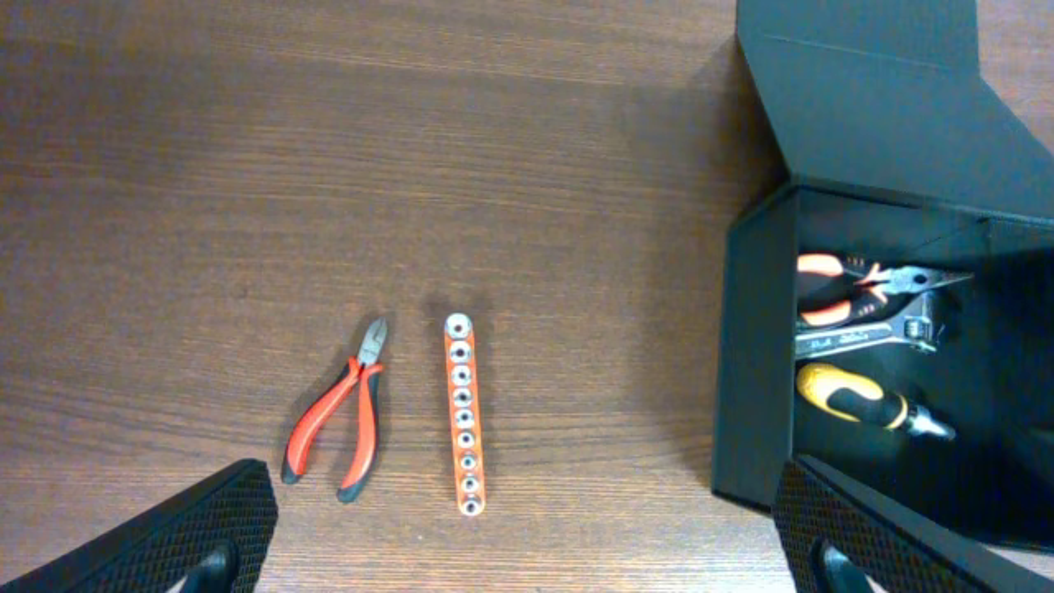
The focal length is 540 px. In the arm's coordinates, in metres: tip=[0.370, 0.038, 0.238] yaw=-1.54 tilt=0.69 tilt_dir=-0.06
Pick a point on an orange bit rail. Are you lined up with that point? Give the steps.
Orange bit rail: at (465, 417)
Going straight down, the gripper lands at: (498, 442)
Error right in the image ~ -0.021 m
Error up in the image ~ 0.016 m
Image right, in the arm's axes = (cos(yaw), sin(yaw)) = (cos(-1.54), sin(-1.54)) = (0.031, -1.000)
Image up, in the arm's axes = (-sin(yaw), cos(yaw)) = (1.000, 0.031)
Move = error right * image right + error up * image up = -0.021 * (0.031, -1.000) + 0.016 * (1.000, 0.031) = (0.015, 0.021) m
Goal = tip + move = (0.370, 0.038) + (0.015, 0.021) = (0.385, 0.059) m
Distance to move = sqrt(0.015**2 + 0.021**2) = 0.026 m
Lined up (within 0.02 m)? 0.026 >= 0.02, so no
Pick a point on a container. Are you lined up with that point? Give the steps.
Container: at (750, 363)
Going straight down, the gripper lands at: (498, 442)
Error right in the image ~ 0.151 m
Error up in the image ~ 0.048 m
Image right, in the arm's axes = (cos(yaw), sin(yaw)) = (cos(-1.54), sin(-1.54)) = (0.031, -1.000)
Image up, in the arm's axes = (-sin(yaw), cos(yaw)) = (1.000, 0.031)
Move = error right * image right + error up * image up = 0.151 * (0.031, -1.000) + 0.048 * (1.000, 0.031) = (0.053, -0.150) m
Goal = tip + move = (0.370, 0.038) + (0.053, -0.150) = (0.423, -0.112) m
Distance to move = sqrt(0.053**2 + (-0.150)**2) = 0.159 m
Lined up (within 0.02 m)? 0.159 >= 0.02, so no
